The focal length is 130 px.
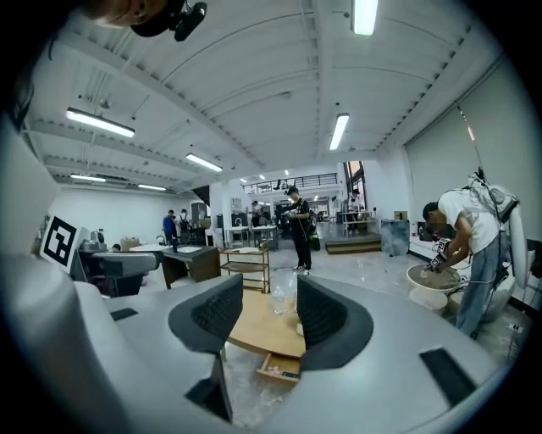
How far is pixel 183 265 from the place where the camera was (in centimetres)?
180.2

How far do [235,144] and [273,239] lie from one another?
2.90 meters

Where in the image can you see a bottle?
(279, 301)

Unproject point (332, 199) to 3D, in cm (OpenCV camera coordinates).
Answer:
(242.8, -58.9, 477.1)

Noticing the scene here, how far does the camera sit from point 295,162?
378.9 centimetres

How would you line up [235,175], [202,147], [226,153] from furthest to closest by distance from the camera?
[235,175] > [226,153] > [202,147]

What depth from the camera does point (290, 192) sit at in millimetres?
2356

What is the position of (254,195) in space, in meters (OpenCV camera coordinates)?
(-0.652, -0.754, 4.989)

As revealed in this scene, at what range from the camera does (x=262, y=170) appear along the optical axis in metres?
4.09

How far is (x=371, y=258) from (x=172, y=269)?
12.438 ft

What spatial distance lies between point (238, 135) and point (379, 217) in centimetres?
451.3

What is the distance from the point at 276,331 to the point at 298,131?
10.065 feet

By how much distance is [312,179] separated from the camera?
4879 millimetres

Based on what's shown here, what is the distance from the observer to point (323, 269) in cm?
229.2

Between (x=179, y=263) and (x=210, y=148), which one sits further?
(x=210, y=148)

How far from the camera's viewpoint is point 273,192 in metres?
4.96

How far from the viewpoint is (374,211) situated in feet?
10.88

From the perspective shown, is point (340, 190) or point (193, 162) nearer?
point (193, 162)
